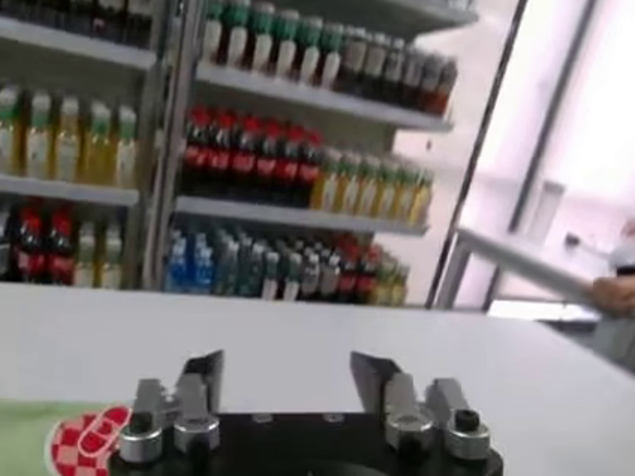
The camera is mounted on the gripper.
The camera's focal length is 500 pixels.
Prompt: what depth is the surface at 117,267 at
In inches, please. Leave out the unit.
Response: 51.4

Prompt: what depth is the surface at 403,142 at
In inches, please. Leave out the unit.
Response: 75.7

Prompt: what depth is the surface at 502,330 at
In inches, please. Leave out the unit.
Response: 29.7

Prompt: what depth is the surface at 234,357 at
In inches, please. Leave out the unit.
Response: 18.7

